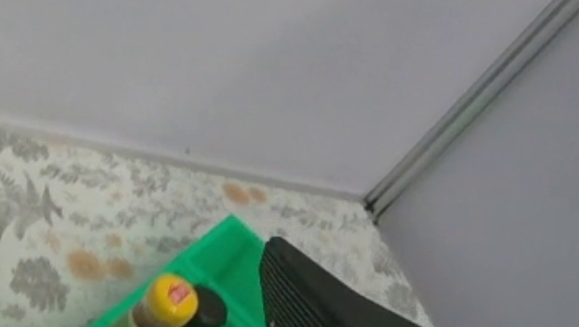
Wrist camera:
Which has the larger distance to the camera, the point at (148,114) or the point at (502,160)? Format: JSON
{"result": "point at (502,160)"}

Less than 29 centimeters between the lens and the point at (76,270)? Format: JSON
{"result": false}

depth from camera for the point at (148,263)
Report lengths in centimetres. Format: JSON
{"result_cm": 73.7}

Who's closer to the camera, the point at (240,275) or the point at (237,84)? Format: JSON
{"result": "point at (240,275)"}

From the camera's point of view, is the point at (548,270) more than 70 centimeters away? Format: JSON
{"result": true}

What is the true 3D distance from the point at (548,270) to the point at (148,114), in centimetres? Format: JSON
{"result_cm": 53.9}

